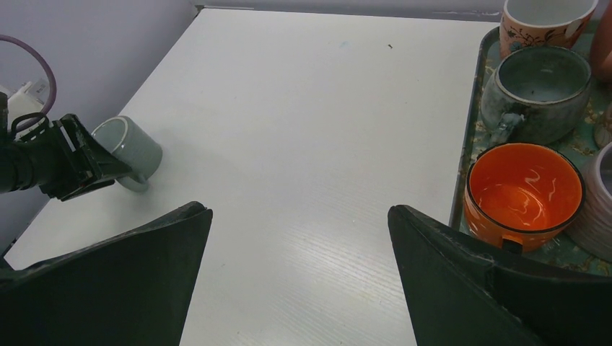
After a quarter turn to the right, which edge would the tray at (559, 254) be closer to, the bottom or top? bottom
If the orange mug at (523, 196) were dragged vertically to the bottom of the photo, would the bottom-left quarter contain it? no
